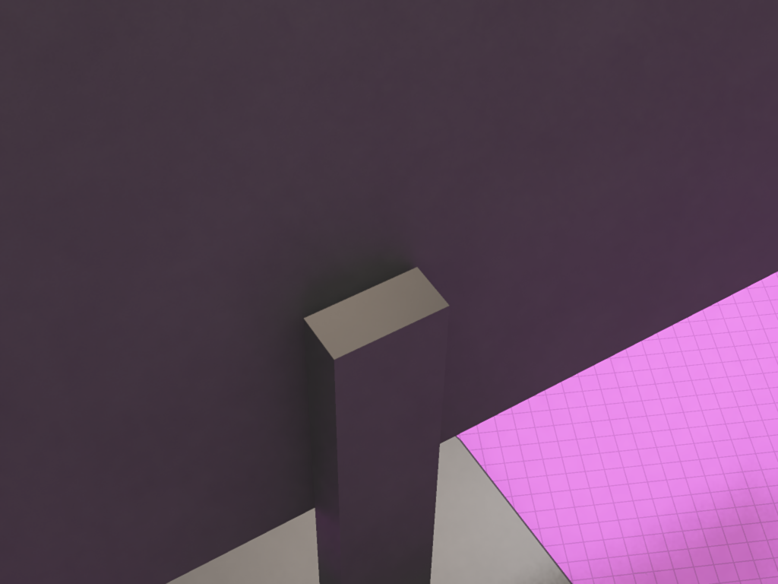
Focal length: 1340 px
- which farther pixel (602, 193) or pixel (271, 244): Pixel (602, 193)
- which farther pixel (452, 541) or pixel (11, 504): Pixel (452, 541)
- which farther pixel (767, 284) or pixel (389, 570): Pixel (767, 284)
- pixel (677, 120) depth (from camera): 604 mm
